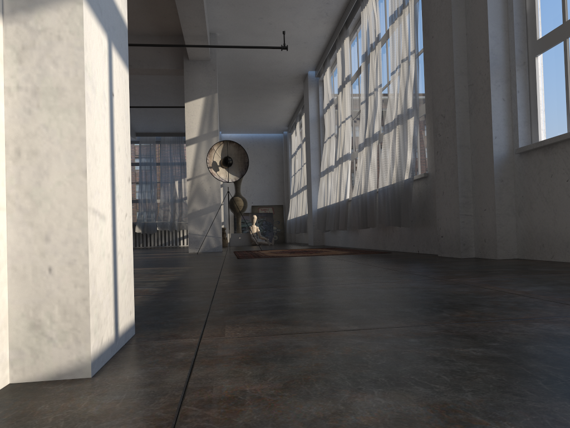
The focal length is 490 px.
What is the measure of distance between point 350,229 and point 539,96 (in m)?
5.08

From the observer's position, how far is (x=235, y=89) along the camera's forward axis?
12.4 m

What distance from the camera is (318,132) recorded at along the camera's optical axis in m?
11.4

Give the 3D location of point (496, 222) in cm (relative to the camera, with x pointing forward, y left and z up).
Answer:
(392, -152, 2)

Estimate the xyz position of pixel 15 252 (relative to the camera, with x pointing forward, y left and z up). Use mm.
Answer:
(862, 508, -48)

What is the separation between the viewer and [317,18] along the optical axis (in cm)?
850

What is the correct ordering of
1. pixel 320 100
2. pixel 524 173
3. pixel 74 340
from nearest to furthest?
pixel 74 340
pixel 524 173
pixel 320 100

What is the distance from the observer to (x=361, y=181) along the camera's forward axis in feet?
23.7

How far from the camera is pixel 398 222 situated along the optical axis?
5590 mm

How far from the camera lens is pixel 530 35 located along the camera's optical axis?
3864 millimetres

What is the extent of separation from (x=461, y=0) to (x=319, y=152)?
23.3ft

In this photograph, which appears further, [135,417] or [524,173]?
[524,173]

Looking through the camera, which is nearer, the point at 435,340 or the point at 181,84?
the point at 435,340

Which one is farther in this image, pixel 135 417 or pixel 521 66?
pixel 521 66

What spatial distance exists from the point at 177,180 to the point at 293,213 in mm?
4751

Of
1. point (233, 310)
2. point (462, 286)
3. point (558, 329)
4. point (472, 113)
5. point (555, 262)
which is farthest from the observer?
point (472, 113)

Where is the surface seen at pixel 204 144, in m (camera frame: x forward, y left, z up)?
(8.90, 1.83, 1.46)

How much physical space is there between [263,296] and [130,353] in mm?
942

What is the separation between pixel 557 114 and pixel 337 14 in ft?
18.6

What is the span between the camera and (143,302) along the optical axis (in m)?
1.92

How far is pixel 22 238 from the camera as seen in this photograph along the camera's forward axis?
2.84 feet

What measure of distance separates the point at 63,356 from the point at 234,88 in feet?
39.6

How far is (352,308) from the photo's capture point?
5.21ft
